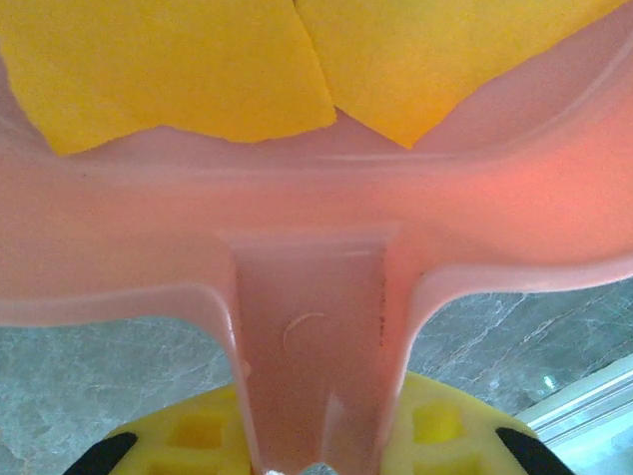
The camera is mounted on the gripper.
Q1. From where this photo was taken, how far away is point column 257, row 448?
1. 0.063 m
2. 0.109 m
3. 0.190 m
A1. 1

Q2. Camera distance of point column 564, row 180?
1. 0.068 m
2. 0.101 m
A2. 1

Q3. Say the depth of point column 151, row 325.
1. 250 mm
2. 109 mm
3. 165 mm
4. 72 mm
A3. 2

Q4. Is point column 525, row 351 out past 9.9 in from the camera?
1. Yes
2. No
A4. 2

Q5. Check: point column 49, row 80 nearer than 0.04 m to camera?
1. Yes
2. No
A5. 2

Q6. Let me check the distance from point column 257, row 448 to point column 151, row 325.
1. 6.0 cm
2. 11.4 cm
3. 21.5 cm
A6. 1

